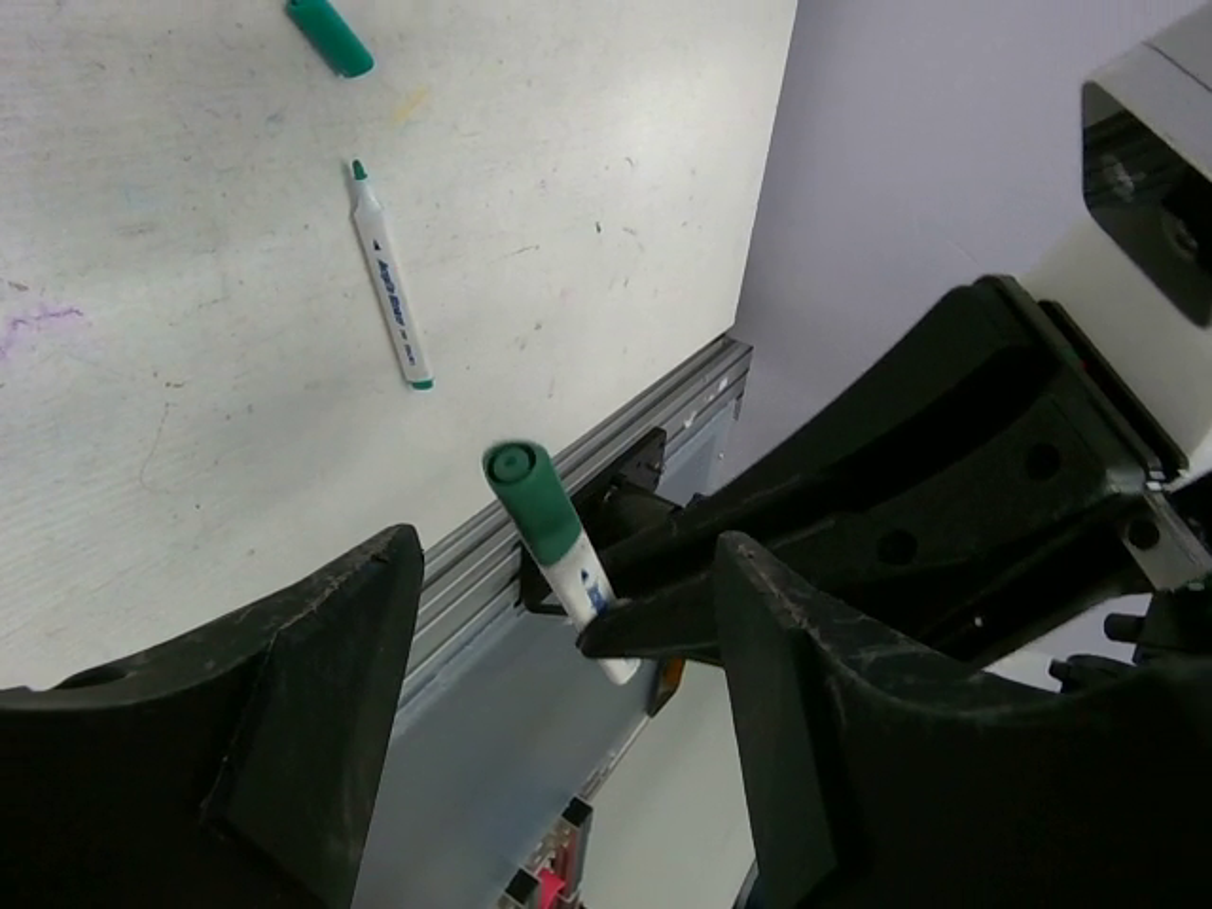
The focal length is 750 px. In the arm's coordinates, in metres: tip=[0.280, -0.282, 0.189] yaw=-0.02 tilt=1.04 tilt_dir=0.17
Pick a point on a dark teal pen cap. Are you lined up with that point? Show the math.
Dark teal pen cap: at (351, 65)
Going straight down, the gripper lands at: (559, 543)
Offset right in the image ≈ 0.116 m (as if seen from straight overhead; perspective puts the point's pixel left of the landing spot)
Offset up in the image ≈ 0.046 m
Image right, in the arm's axes = (cos(yaw), sin(yaw)) = (cos(-0.02), sin(-0.02)) = (1.000, -0.020)
Image up, in the arm's axes = (-sin(yaw), cos(yaw)) = (0.020, 1.000)
Move = offset right · image right + offset up · image up = 0.116 · (1.000, -0.020) + 0.046 · (0.020, 1.000) = (0.117, 0.044) m
Target = tip + move = (0.280, -0.282) + (0.117, 0.044) = (0.397, -0.238) m
Length of the move = √(0.117² + 0.044²) = 0.125 m
Lined up (within 0.02 m)? 0.125 ≥ 0.02, so no
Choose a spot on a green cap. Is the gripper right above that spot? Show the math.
Green cap: at (519, 472)
Going straight down, the gripper lands at: (559, 543)
Offset right in the image ≈ -0.006 m
Offset up in the image ≈ 0.023 m
Image right, in the arm's axes = (cos(yaw), sin(yaw)) = (cos(-0.02), sin(-0.02)) = (1.000, -0.020)
Image up, in the arm's axes = (-sin(yaw), cos(yaw)) = (0.020, 1.000)
Move = offset right · image right + offset up · image up = -0.006 · (1.000, -0.020) + 0.023 · (0.020, 1.000) = (-0.006, 0.023) m
Target = tip + move = (0.280, -0.282) + (-0.006, 0.023) = (0.274, -0.259) m
Length of the move = √((-0.006)² + 0.023²) = 0.024 m
Lined up (within 0.02 m)? 0.024 ≥ 0.02, so no
